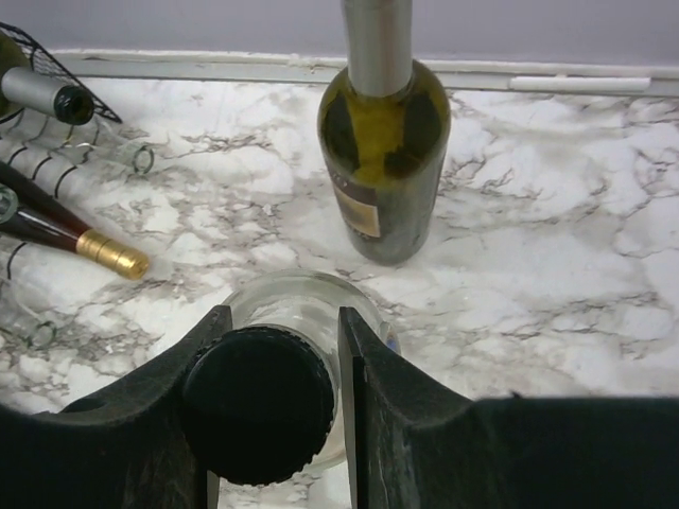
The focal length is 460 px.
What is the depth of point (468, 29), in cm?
42.1
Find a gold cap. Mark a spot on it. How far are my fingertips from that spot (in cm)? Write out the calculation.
Where the fingertips would meet: at (288, 315), depth ≈ 14.9 cm
Gold cap: at (104, 249), depth ≈ 42.3 cm
Ahead = object depth - fingertip depth = 42.3 - 14.9 = 27.4 cm
Right of the fingertips ≈ -17.9 cm
Down from the fingertips ≈ -2.6 cm
Distance = sqrt(ahead^2 + right^2 + down^2) = sqrt(27.4^2 + (-17.9)^2 + (-2.6)^2) = 32.8 cm
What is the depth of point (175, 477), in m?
0.077
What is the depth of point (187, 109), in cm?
50.9
